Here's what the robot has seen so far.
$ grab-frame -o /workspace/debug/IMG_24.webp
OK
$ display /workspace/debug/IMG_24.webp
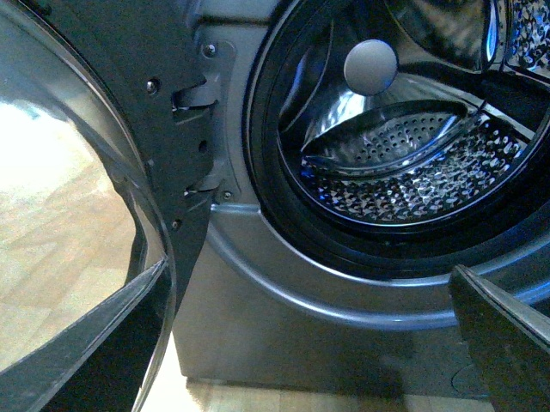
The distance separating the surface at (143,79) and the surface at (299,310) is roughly 351 millimetres.
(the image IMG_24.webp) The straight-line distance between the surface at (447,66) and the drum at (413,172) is 227 millimetres.
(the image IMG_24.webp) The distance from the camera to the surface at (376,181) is 729 millimetres.
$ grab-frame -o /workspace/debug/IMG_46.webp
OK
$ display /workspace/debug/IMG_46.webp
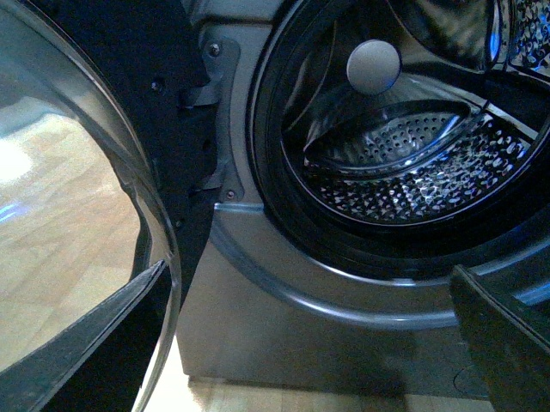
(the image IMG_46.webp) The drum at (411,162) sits 768 millimetres from the camera.
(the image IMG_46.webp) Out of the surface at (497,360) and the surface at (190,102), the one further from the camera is the surface at (190,102).
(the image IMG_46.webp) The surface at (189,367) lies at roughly 587 millimetres from the camera.
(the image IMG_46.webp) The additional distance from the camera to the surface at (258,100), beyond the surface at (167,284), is 228 millimetres.
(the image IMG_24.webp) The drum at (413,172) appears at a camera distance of 738 millimetres.
